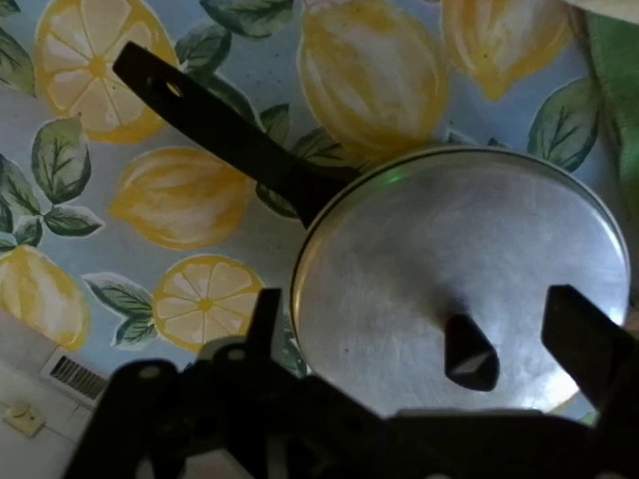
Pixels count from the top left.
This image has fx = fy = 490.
Input: What's the straight distance from the point at (178,432) over to the point at (170,285) in millimetres? Format: JSON
Output: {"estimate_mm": 215}
Input: distance from camera to the point at (393,386) in millimetres? Format: JSON
Output: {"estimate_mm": 233}
Input: Is the point at (210,179) in front of the point at (200,340), as seen from the camera? Format: JSON
Output: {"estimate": true}
Input: Report the point-to-point distance between the point at (393,386) and the point at (210,179). Answer in millimetres. Format: JSON
Output: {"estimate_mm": 150}
Input: whether the point at (170,285) is farther from the viewer than the point at (634,123)
Format: JSON
Output: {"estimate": true}
Input: Any idea how far the point at (154,250) is from the point at (634,123) in millimetres? Format: JSON
Output: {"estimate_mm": 275}
Input: i need the depth for the point at (178,432)
Answer in millimetres. Format: JSON
Output: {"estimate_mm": 109}
Input: Depth estimate for the point at (154,250), please. Answer in millimetres. Format: JSON
Output: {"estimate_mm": 304}
